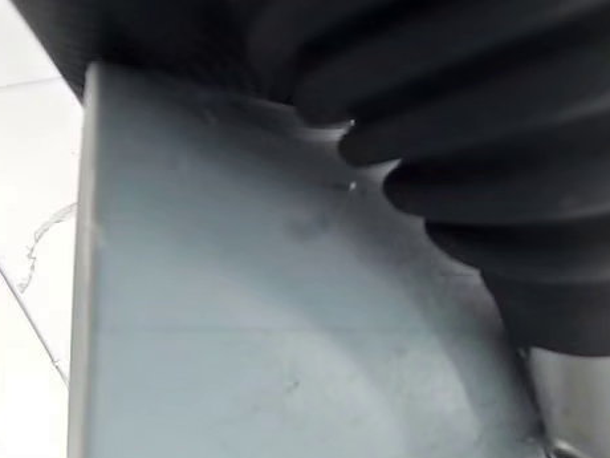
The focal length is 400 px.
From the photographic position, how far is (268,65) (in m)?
0.063

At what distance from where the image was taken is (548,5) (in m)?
0.044

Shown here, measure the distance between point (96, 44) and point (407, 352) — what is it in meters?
0.072

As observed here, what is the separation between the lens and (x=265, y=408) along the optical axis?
0.062 meters

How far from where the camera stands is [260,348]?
6.2 centimetres

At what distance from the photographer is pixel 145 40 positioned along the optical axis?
6.4 centimetres

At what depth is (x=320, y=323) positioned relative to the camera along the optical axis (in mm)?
66

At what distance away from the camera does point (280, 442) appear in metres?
0.062

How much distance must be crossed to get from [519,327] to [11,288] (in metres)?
0.725

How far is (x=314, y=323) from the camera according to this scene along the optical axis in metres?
0.066

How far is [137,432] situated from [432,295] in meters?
0.055

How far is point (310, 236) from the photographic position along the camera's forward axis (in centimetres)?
6.8

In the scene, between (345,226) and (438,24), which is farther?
(345,226)

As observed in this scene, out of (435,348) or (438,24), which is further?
(435,348)

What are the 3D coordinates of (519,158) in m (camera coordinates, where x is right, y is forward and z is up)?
(0.028, 0.053, 0.009)

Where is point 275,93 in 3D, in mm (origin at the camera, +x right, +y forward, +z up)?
(-5, 68, 22)

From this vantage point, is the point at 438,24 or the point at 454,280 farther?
the point at 454,280

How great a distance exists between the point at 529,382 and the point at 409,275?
35 millimetres

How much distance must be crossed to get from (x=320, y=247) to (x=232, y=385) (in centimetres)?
2.6

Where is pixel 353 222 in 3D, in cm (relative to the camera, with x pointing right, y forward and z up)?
(0.9, 7.1, 0.1)

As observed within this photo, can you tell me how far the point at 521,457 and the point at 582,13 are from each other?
0.081 meters
